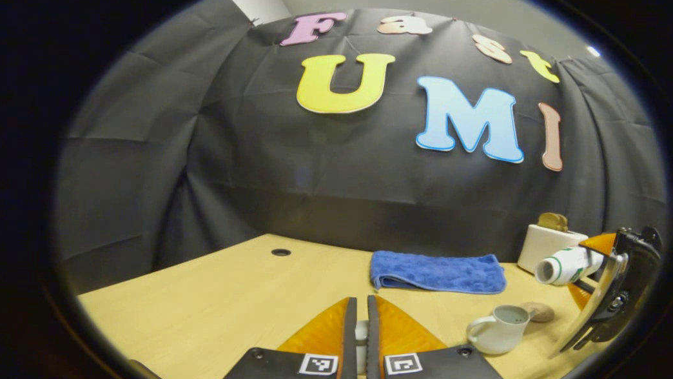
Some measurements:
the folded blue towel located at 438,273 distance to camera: 13.4 inches
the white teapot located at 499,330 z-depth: 4.4 inches
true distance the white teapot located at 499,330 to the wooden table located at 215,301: 14.5 inches
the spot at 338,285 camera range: 13.1 inches
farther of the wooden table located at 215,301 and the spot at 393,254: the spot at 393,254
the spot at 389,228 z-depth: 20.6 inches
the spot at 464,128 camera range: 19.3 inches
